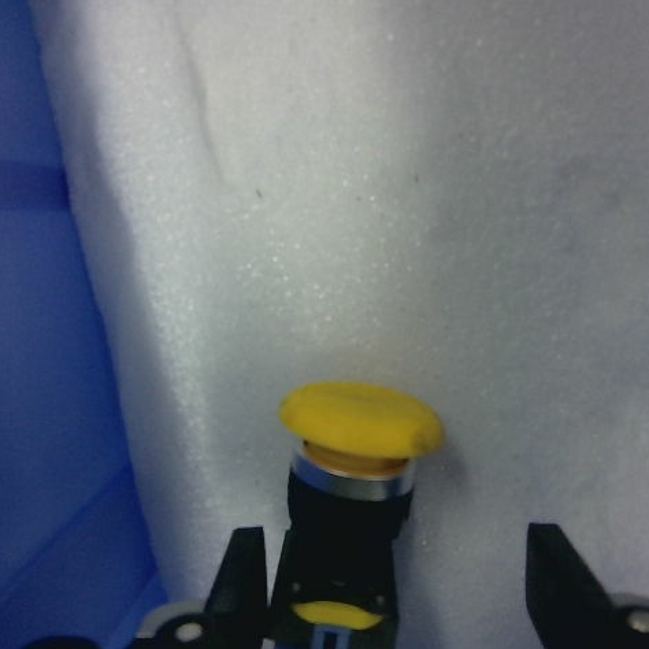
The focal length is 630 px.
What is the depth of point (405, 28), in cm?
15.4
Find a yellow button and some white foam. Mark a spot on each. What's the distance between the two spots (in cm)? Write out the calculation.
Yellow button: at (360, 419), depth ≈ 14.1 cm
White foam: at (473, 204), depth ≈ 15.9 cm
Gap in the image plane ≈ 5.9 cm
Depth gap = 15.9 - 14.1 = 1.8 cm
Total distance = √(gap in the image plane² + depth gap²) = √(5.9² + 1.8²) = 6.2 cm
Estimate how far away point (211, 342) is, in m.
0.168
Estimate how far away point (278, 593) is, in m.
0.141
